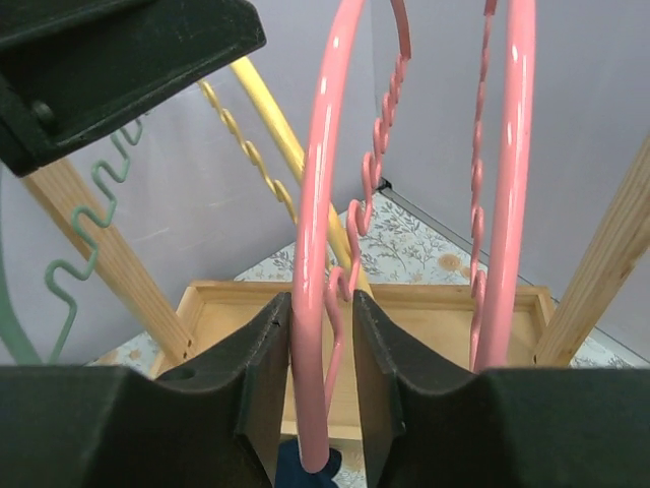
<question>Need depth of pixel (x=232, y=41) from the camera. Roughly is fine.</question>
<answer>12 cm.</answer>
<question>Tell me the distance between the camera and pixel (x=80, y=308). Roughly is fine.</question>
<answer>64 cm.</answer>
<question>Tell me which of pixel (x=115, y=214) and pixel (x=369, y=245) is more distant from the lens.</question>
<answer>Pixel (x=369, y=245).</answer>
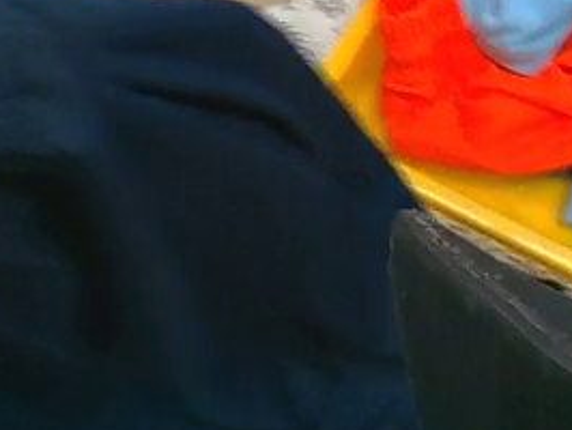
<question>Need depth of pixel (x=562, y=160) from the camera. Roughly is fine.</question>
<answer>48 cm.</answer>
<question>Tell me the distance between the camera and pixel (x=527, y=403). Roughly is fine.</question>
<answer>10 cm.</answer>
<question>Tell me which of pixel (x=437, y=130) and pixel (x=407, y=314) is more distant from the lens.</question>
<answer>Pixel (x=437, y=130).</answer>
